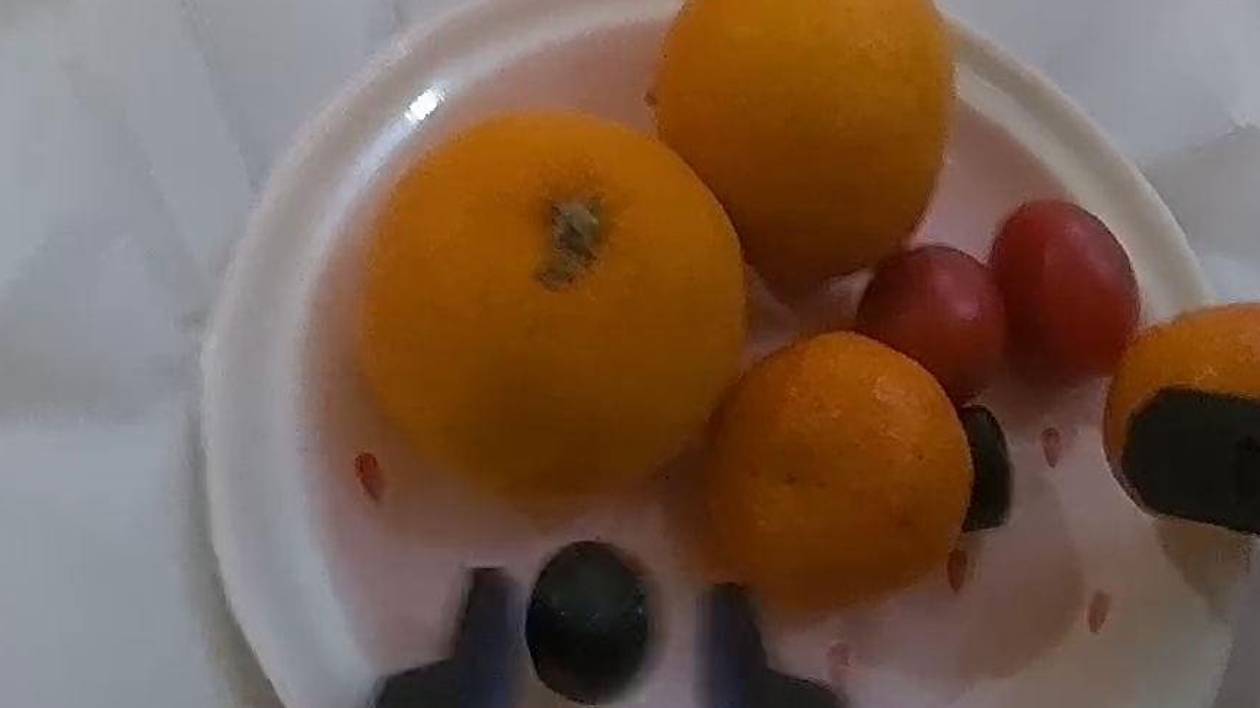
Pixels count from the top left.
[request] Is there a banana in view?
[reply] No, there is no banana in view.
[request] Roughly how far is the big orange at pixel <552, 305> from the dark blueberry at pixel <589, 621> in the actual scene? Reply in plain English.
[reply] 4.3 cm
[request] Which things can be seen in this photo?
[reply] Orange citrus fruits, red grape-like fruits, a dark oval fruit, a pale plate, a white wrinkled surface and dark gripper fingers.
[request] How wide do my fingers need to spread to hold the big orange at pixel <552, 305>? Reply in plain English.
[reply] 6.0 cm
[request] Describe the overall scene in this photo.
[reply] A round, pale plate with small red marks on it sits on a wrinkled white surface, holding orange citrus fruits, red grape-like fruits and a dark oval fruit. Dark gripper fingers reach in from the bottom edge, on either side of the dark fruit. Another orange fruit is partly cut off at the right edge, with a dark object in front of it.
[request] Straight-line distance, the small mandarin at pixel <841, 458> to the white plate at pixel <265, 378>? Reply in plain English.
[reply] My estimate is 9.2 cm.
